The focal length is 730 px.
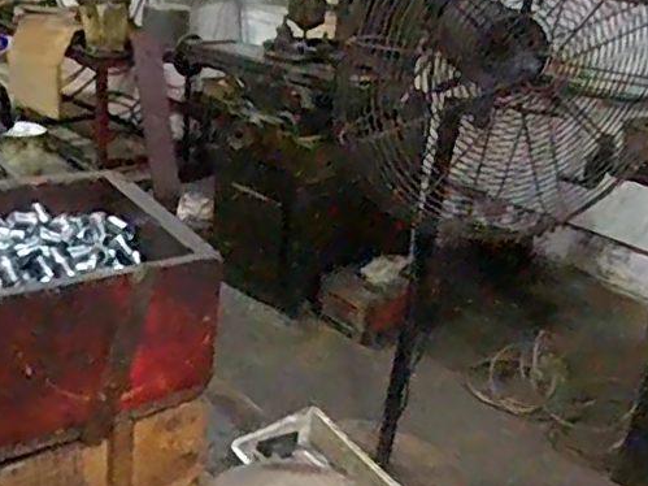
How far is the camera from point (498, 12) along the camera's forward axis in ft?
4.226

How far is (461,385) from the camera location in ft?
7.655

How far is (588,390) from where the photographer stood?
243.4 cm

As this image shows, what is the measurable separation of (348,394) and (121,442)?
1.824 metres

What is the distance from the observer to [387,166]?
8.258 feet

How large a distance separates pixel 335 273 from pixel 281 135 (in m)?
0.544

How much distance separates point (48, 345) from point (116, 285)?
0.070m

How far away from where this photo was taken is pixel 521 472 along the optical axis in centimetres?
202.3

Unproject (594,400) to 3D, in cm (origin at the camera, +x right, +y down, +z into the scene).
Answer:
(86.9, 50.8, 240.2)

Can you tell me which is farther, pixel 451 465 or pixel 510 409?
pixel 510 409

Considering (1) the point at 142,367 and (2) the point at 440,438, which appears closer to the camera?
(1) the point at 142,367

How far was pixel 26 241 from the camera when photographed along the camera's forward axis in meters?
0.688

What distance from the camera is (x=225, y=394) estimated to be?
0.974m

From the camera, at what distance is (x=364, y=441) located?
201.7 cm

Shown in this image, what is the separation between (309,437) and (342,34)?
2.043 m

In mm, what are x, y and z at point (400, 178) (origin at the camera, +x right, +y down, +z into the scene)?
(258, -222, 2510)

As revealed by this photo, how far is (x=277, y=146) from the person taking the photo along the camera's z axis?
2631 mm

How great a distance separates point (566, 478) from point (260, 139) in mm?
1495

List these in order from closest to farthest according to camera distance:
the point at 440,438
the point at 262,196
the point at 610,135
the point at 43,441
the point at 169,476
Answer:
the point at 43,441 → the point at 169,476 → the point at 610,135 → the point at 440,438 → the point at 262,196

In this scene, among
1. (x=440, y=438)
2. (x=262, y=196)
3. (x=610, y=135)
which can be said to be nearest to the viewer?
(x=610, y=135)

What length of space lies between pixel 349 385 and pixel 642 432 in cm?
88.9

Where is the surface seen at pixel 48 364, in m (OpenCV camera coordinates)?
(-0.223, 0.098, 0.584)

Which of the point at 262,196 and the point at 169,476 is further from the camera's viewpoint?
the point at 262,196
